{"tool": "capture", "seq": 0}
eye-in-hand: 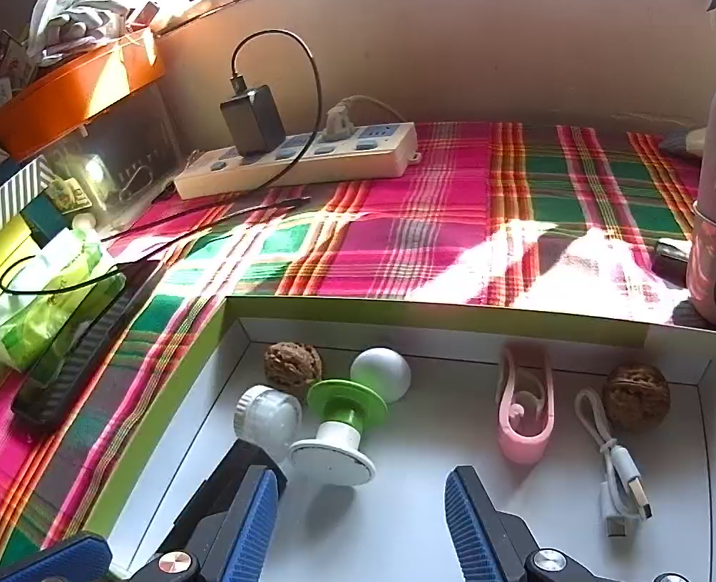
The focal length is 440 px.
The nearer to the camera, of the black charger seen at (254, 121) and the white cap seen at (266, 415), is the white cap.
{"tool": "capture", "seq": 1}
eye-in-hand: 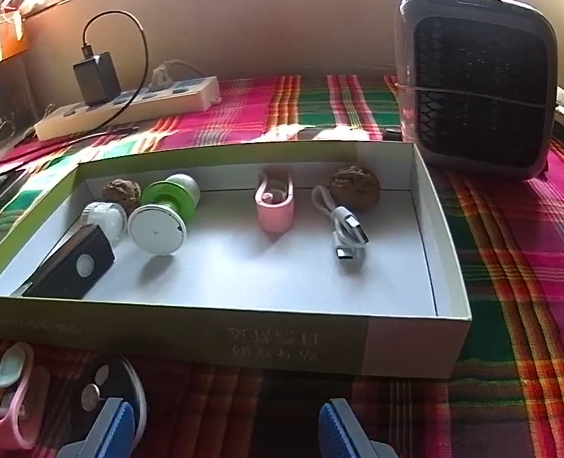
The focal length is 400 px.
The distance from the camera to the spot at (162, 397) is 15cm.
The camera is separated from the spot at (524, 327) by 16cm.
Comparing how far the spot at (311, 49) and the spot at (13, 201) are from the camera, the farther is the spot at (311, 49).
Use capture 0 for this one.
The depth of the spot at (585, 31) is 35cm.
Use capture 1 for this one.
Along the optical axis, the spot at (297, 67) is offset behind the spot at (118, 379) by 43cm.
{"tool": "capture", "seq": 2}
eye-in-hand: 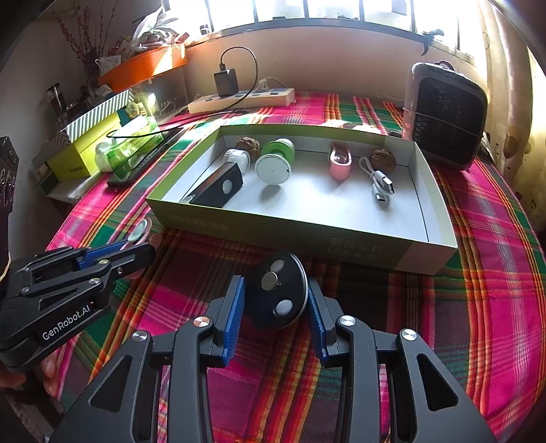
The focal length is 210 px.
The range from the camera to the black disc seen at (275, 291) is 10cm.
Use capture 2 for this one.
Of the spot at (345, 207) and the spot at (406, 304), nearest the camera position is the spot at (406, 304).
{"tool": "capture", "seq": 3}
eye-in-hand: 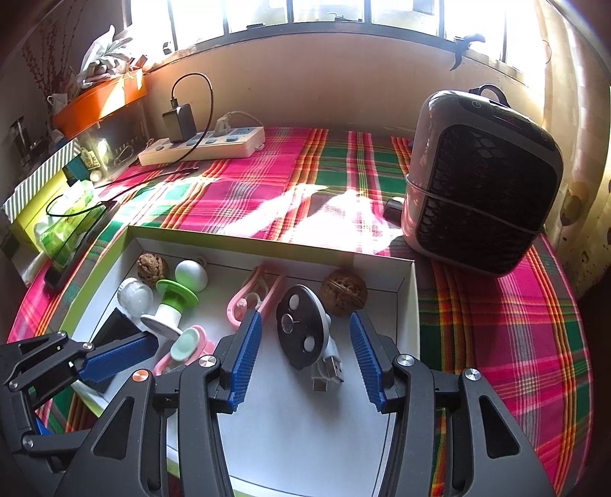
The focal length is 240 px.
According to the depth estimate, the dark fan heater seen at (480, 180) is 11cm from the camera.
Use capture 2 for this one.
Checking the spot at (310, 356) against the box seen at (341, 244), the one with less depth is the spot at (310, 356).
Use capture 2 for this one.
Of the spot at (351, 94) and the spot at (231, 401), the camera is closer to the spot at (231, 401).
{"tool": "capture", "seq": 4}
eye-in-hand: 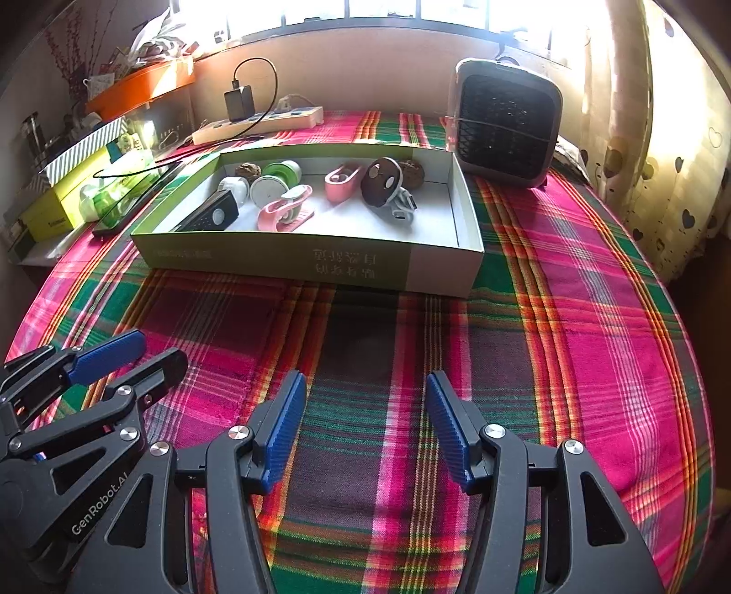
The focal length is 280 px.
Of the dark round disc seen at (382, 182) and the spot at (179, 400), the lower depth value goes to the spot at (179, 400).
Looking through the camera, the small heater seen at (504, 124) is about 20cm away.
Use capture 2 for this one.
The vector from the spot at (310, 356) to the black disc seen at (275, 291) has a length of 5cm.
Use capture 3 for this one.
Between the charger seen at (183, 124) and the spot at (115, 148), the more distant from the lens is the spot at (115, 148).
